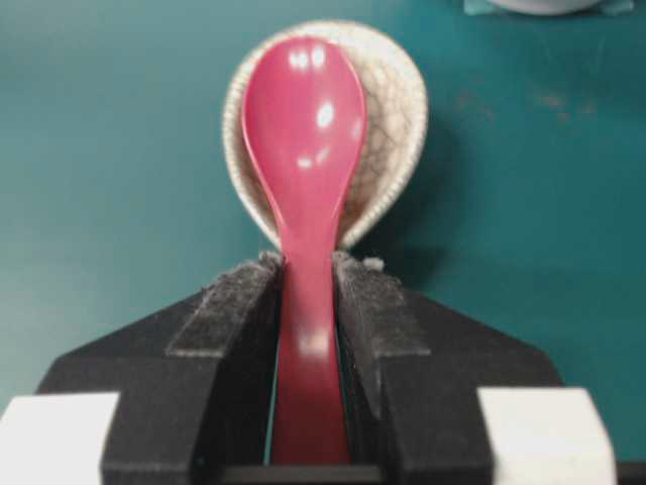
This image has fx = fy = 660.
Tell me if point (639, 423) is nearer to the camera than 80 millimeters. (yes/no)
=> no
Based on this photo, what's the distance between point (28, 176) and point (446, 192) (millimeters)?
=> around 147 millimeters
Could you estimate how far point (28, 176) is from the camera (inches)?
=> around 9.2 inches
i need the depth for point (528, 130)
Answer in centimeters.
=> around 23.4 centimeters
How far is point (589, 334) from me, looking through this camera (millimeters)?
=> around 190 millimeters
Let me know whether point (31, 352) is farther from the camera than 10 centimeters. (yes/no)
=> yes
